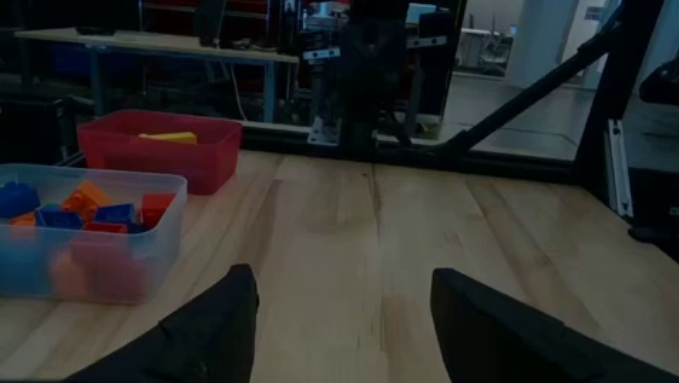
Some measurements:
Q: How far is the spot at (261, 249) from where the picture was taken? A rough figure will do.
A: Roughly 18 inches.
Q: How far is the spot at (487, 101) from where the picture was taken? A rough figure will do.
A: Roughly 159 inches.
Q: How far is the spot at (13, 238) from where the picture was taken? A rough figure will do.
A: Roughly 12 inches.
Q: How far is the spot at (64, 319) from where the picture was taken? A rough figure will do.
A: Roughly 13 inches.
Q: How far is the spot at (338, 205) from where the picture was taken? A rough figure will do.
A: Roughly 23 inches.
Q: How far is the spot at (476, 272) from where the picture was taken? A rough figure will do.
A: Roughly 18 inches.
